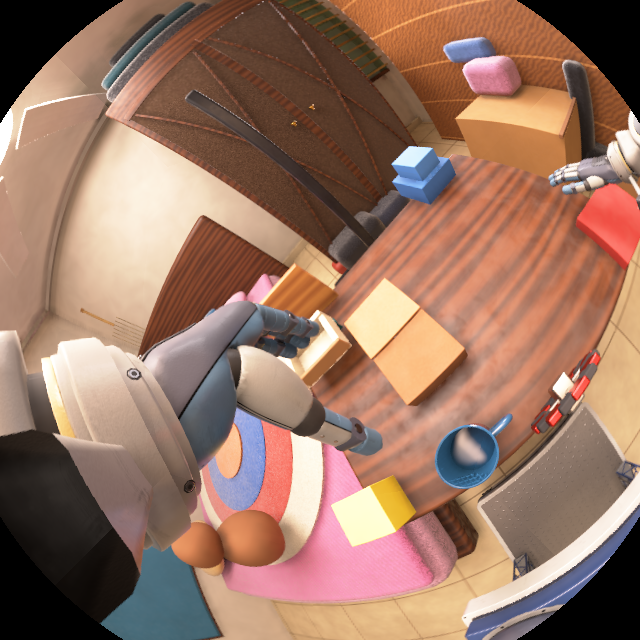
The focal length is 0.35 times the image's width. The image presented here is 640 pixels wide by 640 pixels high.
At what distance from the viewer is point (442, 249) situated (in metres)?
0.433

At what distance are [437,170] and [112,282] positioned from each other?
9.472 feet

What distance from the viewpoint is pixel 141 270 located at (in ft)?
6.041

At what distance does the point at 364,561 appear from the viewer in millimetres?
439

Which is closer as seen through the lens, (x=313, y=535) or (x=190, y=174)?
(x=313, y=535)

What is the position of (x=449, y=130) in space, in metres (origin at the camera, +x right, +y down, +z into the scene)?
(1.228, -1.797, 1.354)

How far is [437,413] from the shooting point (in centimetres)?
33.0

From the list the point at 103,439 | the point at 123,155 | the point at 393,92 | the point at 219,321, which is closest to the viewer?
the point at 103,439

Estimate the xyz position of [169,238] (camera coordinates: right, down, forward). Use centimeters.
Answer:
(-150.6, -81.6, 181.6)

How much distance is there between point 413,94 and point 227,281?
290.9 centimetres

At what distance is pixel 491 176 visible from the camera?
1.235 feet

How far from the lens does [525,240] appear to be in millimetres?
296

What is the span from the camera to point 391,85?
1515 mm

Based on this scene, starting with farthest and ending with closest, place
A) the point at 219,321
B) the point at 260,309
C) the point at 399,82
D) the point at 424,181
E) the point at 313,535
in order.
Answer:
the point at 399,82
the point at 313,535
the point at 424,181
the point at 260,309
the point at 219,321

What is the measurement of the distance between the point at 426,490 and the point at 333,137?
166.1 centimetres

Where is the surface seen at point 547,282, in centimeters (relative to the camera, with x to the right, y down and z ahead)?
(40.1, -6.6, 25.0)

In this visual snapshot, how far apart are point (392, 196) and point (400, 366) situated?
150.6 cm

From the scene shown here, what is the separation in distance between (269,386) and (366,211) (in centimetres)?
170.5

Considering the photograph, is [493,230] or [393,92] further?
[393,92]

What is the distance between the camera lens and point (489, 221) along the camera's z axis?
36.4cm

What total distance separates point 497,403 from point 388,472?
229mm

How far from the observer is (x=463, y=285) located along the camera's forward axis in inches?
14.80

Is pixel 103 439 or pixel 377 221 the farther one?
pixel 377 221
